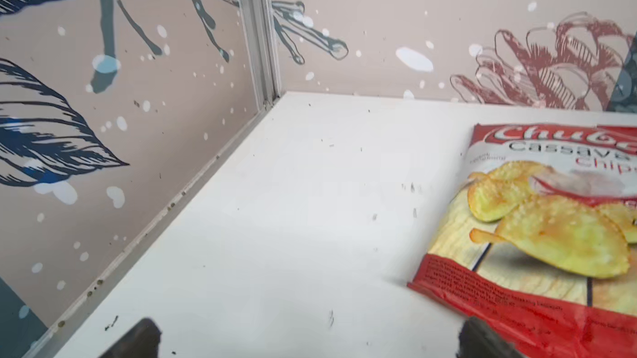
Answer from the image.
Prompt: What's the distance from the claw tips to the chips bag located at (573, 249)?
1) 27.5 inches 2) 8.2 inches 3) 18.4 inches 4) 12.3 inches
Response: 2) 8.2 inches

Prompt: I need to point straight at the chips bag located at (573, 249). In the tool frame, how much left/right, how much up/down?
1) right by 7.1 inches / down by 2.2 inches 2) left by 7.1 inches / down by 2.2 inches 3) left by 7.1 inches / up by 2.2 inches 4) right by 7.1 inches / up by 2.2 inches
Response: 1) right by 7.1 inches / down by 2.2 inches

